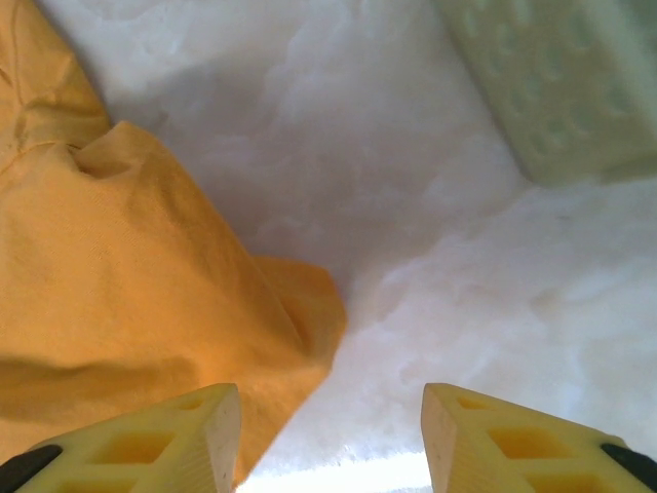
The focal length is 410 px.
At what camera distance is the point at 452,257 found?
0.151m

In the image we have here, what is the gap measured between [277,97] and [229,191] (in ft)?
0.138

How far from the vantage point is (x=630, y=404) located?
0.144 meters

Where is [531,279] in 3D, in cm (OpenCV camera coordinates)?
(7.4, 1.1, 14.8)

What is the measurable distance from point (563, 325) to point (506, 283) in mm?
25

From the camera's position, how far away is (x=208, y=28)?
0.162m

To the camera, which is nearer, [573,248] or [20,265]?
[20,265]

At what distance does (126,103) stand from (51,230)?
78 millimetres

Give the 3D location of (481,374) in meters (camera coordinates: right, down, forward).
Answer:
(0.058, 0.046, 0.151)

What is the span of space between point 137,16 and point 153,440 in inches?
6.69

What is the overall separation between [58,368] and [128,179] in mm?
74

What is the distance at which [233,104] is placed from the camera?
0.530ft

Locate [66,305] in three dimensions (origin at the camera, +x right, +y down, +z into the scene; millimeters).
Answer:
(-82, 17, 124)

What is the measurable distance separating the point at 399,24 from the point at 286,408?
14.4 centimetres

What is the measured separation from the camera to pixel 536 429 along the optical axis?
0.068 metres

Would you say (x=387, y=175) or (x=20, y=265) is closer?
(x=20, y=265)

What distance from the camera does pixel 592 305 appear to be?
14.5 cm

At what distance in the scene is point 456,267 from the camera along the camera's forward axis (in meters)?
0.151

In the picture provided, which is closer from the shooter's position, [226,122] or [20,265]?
[20,265]

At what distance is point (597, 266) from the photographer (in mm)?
144

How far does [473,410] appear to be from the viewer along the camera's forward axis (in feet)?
0.248
